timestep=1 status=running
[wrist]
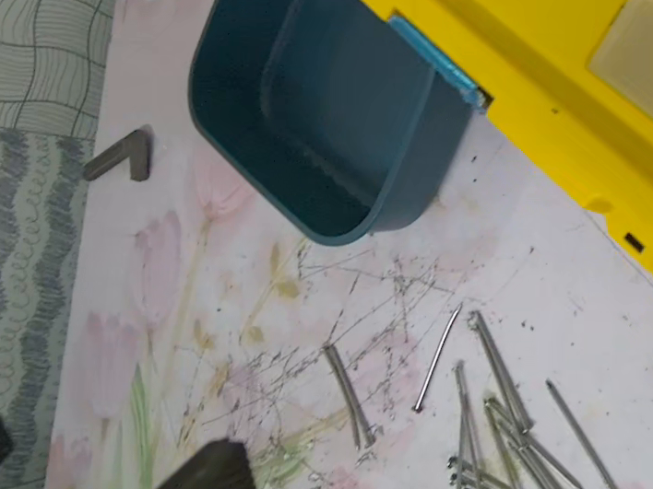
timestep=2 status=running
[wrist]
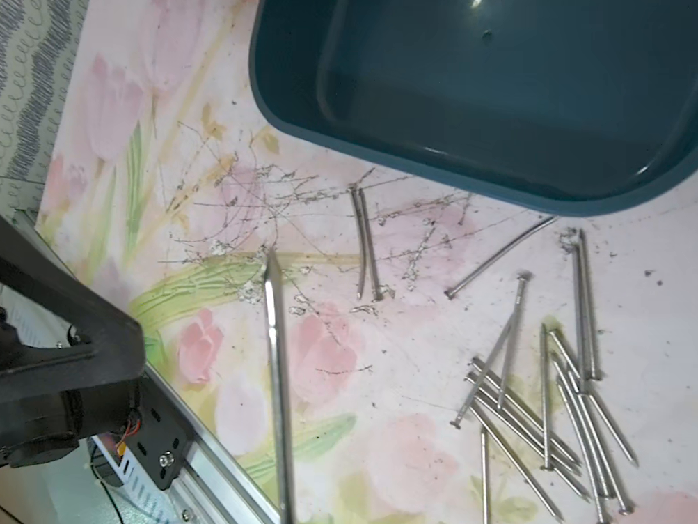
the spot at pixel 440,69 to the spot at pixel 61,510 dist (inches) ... 23.3
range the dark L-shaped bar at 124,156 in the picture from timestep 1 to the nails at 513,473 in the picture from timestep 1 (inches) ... 20.4
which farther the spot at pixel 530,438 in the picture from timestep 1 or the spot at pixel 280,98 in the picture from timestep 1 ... spot at pixel 280,98 in the picture from timestep 1
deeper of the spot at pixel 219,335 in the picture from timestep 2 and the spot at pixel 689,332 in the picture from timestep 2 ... spot at pixel 219,335 in the picture from timestep 2
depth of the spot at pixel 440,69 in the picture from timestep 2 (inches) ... 12.2
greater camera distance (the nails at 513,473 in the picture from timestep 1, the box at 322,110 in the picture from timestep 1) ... box
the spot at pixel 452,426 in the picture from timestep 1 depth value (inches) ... 16.8
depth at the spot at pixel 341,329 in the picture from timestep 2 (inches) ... 13.4
